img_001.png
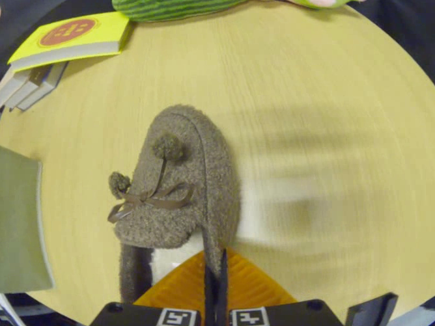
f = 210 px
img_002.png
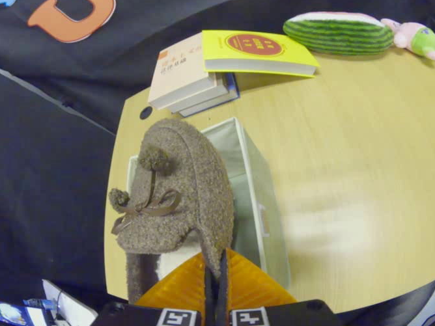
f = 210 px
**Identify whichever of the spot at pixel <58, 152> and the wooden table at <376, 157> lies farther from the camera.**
The spot at pixel <58, 152>, I'd say.

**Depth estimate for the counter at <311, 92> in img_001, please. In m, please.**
Approximately 0.220 meters.

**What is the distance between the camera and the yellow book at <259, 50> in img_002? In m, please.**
I'd estimate 0.425 meters.

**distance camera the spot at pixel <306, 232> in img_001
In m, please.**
About 0.173 meters.

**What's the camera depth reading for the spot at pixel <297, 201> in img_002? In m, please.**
It's 0.354 meters away.

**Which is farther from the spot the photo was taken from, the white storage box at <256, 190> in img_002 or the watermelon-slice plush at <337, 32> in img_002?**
the watermelon-slice plush

